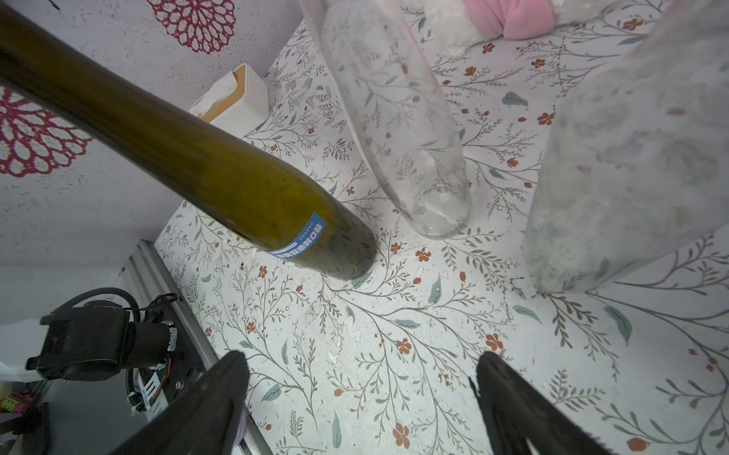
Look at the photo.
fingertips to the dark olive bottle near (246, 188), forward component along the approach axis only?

~10.5 cm

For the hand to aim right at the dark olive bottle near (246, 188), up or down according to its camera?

Up

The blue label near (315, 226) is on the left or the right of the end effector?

Left

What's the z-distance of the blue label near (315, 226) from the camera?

~22.0 cm

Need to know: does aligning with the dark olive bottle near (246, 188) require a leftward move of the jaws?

Yep

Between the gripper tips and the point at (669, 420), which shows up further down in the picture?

The point at (669, 420)

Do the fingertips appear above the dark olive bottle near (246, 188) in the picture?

Nope

